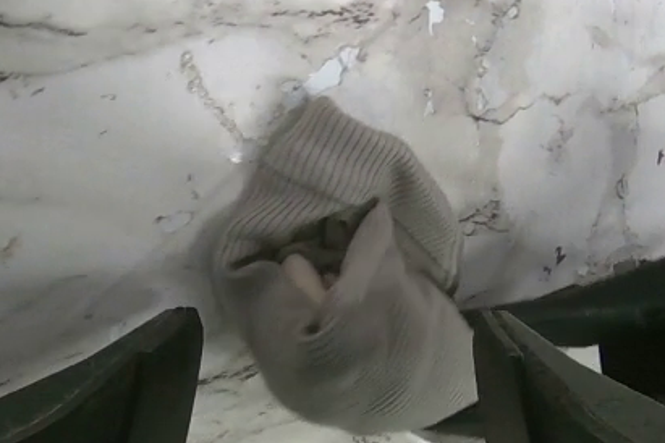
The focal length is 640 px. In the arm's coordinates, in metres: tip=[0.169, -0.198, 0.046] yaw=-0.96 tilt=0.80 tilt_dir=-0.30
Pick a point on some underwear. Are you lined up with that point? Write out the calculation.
Underwear: pixel (343, 286)
Spot straight below the gripper: (335, 324)
Gap right in the picture: about 0.003 m
Gap up in the picture: about 0.009 m
Picture right, in the arm's axes = (cos(yaw), sin(yaw)) = (cos(-0.96), sin(-0.96)) = (0.574, -0.819)
Picture up, in the arm's axes = (-sin(yaw), cos(yaw)) = (0.819, 0.574)
Move = gap right * picture right + gap up * picture up = 0.003 * (0.574, -0.819) + 0.009 * (0.819, 0.574) = (0.009, 0.003) m
Goal = tip + move = (0.169, -0.198) + (0.009, 0.003) = (0.178, -0.195) m
Distance to move = sqrt(0.009^2 + 0.003^2) = 0.009 m
Lined up (within 0.02 m)? 0.009 < 0.02, so yes
